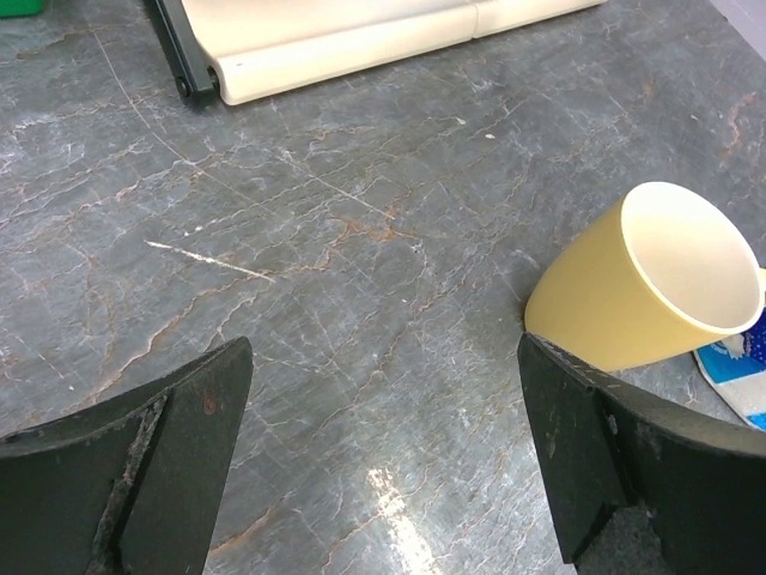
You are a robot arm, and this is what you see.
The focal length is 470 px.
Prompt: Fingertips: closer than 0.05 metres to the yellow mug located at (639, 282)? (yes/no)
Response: no

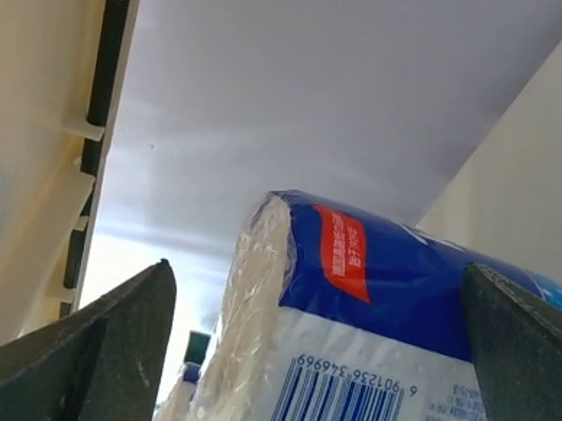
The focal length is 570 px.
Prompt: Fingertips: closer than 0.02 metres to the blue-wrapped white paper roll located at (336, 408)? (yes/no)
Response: no

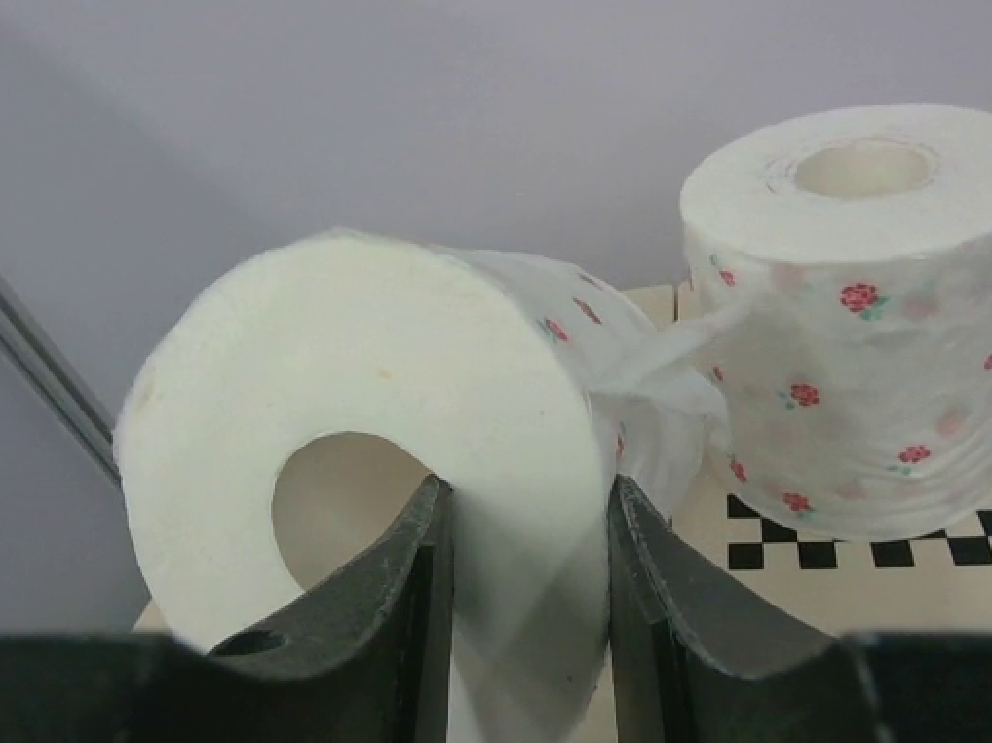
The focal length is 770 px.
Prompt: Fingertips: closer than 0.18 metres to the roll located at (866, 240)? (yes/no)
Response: yes

